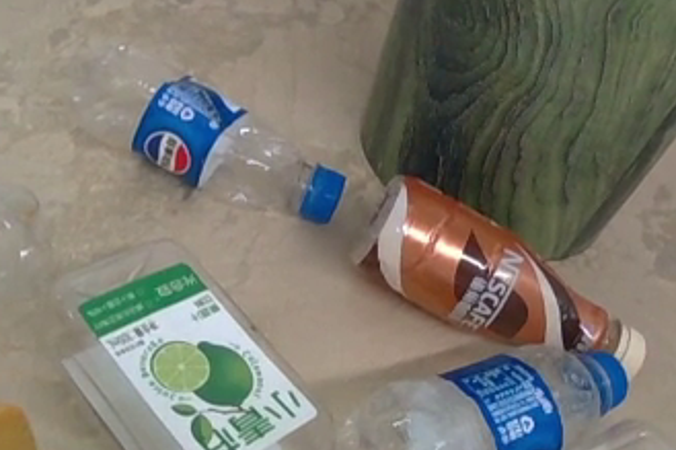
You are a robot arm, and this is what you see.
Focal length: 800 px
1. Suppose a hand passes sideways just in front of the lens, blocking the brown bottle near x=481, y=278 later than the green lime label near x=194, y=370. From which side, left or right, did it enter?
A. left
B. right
A
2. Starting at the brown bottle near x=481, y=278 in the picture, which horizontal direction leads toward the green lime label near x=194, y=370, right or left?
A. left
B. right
A
